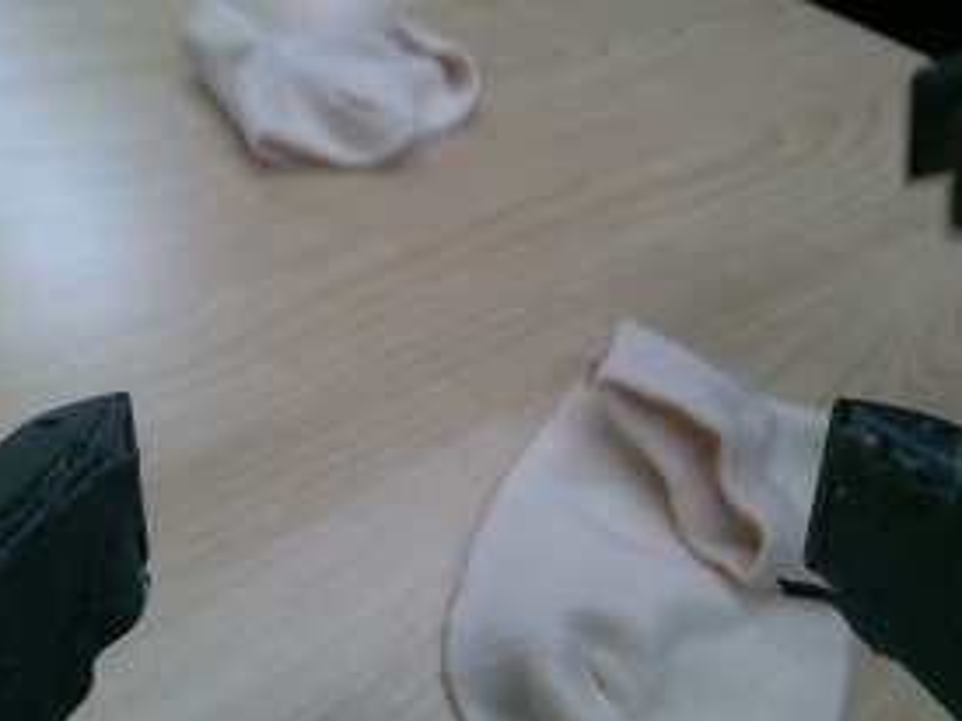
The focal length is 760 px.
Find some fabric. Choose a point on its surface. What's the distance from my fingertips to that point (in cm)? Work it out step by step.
Where the fingertips would meet: at (463, 470), depth ≈ 11.4 cm
Fabric: at (648, 677), depth ≈ 14.9 cm
Forward = object depth − fingertip depth = 14.9 − 11.4 = 3.5 cm
Right of the fingertips ≈ 4.0 cm
Down from the fingertips ≈ 4.3 cm
Straight-line distance = √(forward² + right² + down²) = √(3.5² + 4.0² + 4.3²) = 6.8 cm
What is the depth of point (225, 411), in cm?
18.4
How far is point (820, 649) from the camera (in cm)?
16.3
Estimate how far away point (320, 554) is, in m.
0.16
